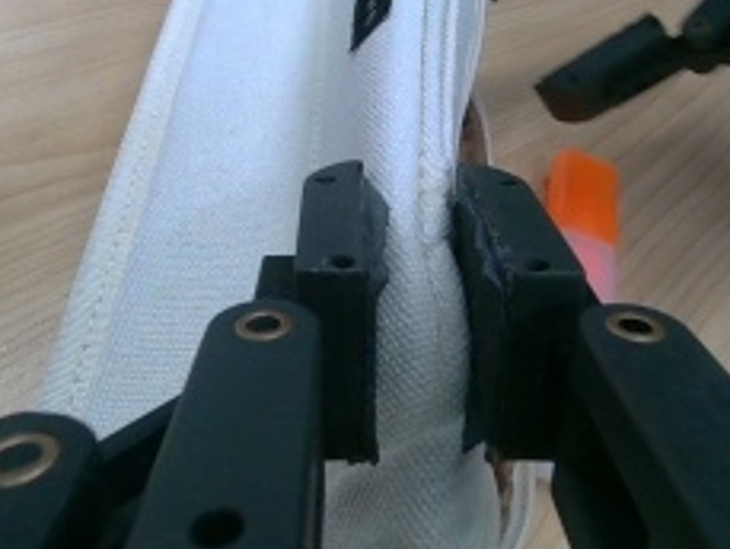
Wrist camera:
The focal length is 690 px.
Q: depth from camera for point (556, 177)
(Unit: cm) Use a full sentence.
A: Point (556, 177) sits 24.8 cm from the camera.
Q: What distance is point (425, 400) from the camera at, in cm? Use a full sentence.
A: Point (425, 400) is at a depth of 10.0 cm.
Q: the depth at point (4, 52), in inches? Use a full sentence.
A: Point (4, 52) sits 8.6 in from the camera.
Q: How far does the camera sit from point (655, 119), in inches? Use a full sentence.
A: Point (655, 119) has a depth from the camera of 12.0 in.
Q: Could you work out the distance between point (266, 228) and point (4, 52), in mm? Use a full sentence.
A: The estimated distance from point (4, 52) to point (266, 228) is 111 mm.
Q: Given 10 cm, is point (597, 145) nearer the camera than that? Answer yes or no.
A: no
